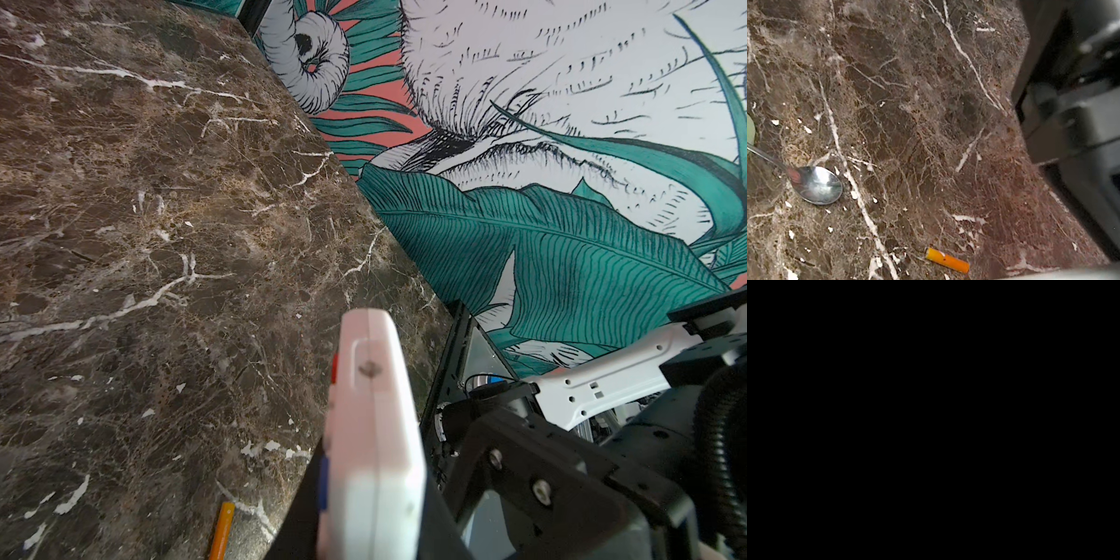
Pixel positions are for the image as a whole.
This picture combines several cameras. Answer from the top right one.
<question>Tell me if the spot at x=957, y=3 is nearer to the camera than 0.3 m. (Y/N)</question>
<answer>N</answer>
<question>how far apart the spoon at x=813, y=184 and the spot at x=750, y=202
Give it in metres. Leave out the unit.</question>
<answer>0.054</answer>
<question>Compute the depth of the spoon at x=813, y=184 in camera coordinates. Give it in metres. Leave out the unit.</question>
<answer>0.313</answer>
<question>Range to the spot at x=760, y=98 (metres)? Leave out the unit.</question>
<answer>0.357</answer>
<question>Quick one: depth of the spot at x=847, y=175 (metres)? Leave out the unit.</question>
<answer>0.352</answer>
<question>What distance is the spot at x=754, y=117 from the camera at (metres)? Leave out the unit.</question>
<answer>0.341</answer>
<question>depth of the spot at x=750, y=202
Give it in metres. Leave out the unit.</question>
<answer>0.294</answer>
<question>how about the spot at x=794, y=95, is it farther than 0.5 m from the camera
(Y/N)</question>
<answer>N</answer>
